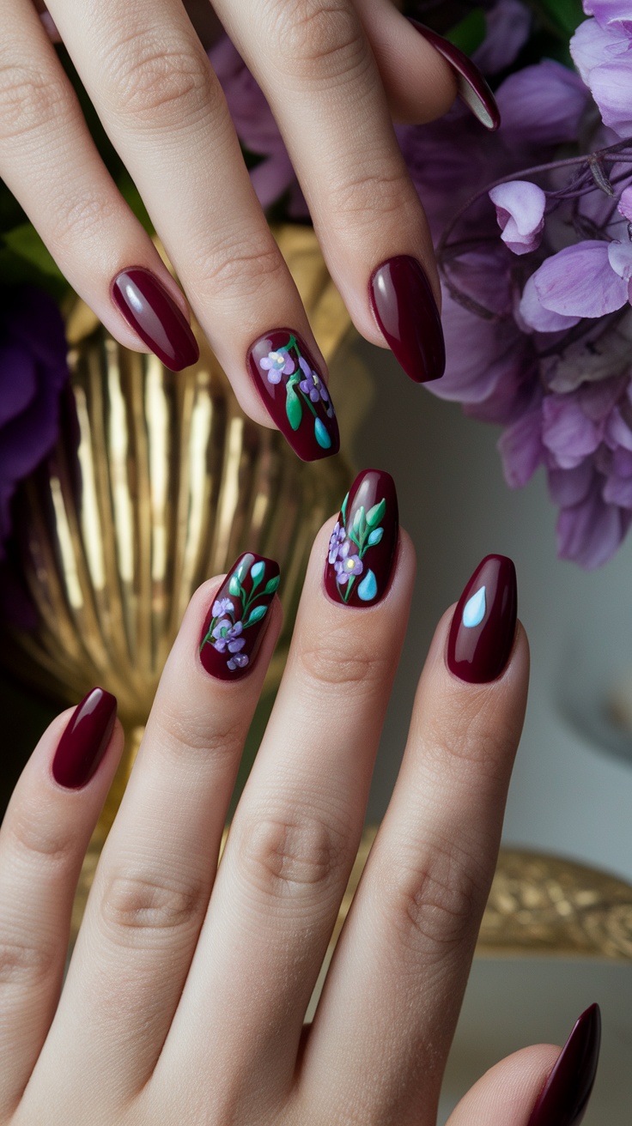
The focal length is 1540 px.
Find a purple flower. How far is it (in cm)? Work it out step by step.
Pixel: (519, 214)
Endpoints: (513, 180), (526, 253)
Span in pixels = √((526 − 513)² + (253 − 180)²) = 74 px
True span ≈ 1.3 cm
Distance = focal length × true span ÷ span in pixels = 1540 × 1.3 ÷ 74 = 27.1 cm
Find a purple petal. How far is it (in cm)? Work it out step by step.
Pixel: (580, 281)
Endpoints: (533, 277), (627, 285)
Span in pixels = √((627 − 533)² + (285 − 277)²) = 94 px
True span ≈ 1.6 cm
Distance = focal length × true span ÷ span in pixels = 1540 × 1.6 ÷ 94 = 26.2 cm
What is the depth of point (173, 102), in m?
0.276
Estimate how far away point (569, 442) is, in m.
0.306
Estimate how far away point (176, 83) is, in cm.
27.7
